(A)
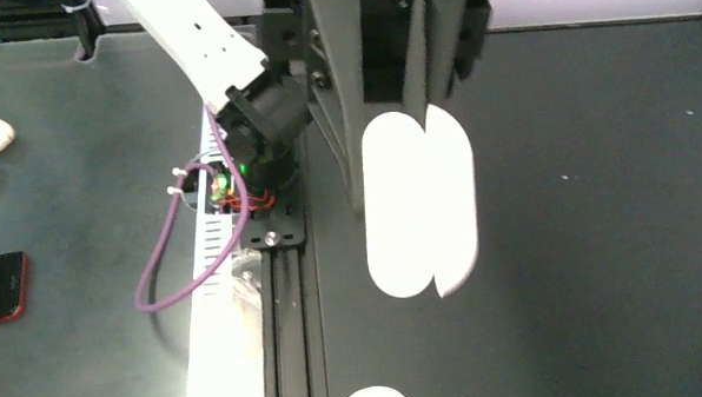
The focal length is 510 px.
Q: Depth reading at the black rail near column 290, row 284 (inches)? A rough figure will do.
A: 21
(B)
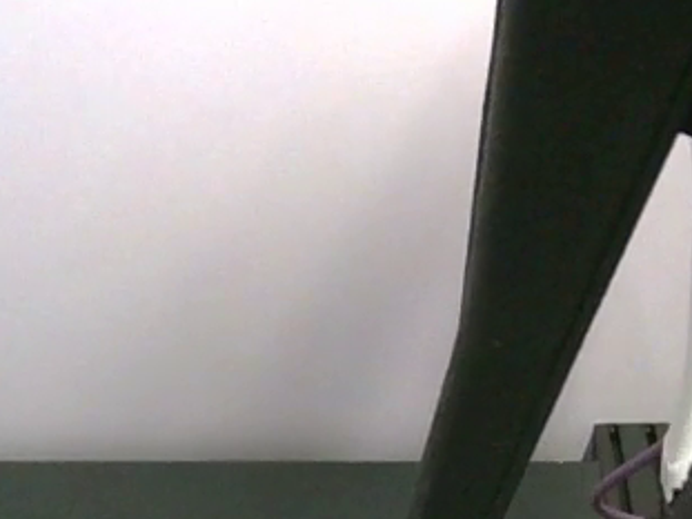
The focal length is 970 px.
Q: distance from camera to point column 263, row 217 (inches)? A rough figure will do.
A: 30
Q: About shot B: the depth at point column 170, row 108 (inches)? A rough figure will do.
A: 30
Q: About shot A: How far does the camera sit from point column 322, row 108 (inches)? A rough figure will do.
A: 9
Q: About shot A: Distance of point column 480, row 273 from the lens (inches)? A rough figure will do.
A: 21
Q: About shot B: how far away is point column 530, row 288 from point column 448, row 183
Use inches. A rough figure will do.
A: 27
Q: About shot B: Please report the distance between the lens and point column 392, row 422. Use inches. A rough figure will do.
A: 32
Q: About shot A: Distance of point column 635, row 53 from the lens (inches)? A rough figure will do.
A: 29
